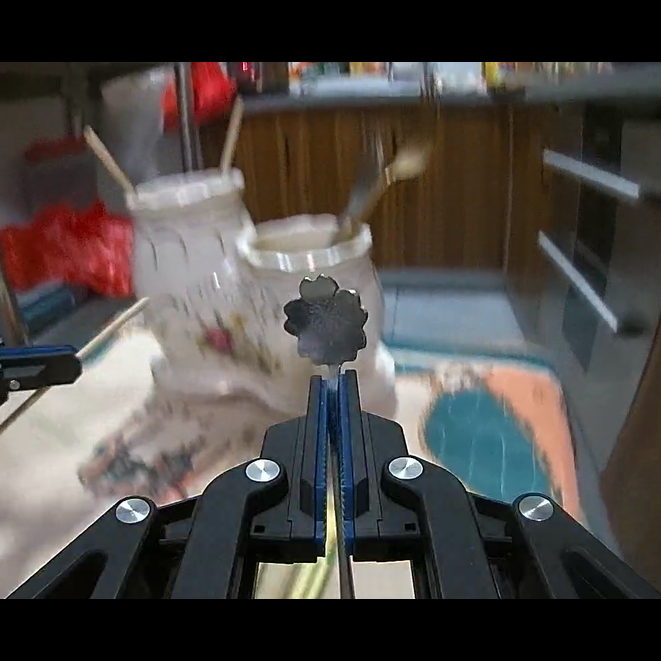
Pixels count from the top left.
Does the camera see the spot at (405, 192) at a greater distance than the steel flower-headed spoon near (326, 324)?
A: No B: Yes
B

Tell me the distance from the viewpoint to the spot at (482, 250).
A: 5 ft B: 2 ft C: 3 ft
A

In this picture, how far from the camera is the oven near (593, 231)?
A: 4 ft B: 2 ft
B

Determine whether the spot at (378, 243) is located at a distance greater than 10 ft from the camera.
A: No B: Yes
A

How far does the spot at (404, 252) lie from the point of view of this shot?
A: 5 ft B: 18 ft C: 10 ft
A

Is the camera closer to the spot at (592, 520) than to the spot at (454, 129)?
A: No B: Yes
B

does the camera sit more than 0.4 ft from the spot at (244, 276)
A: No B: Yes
B

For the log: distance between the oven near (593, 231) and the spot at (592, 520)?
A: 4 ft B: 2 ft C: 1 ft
B

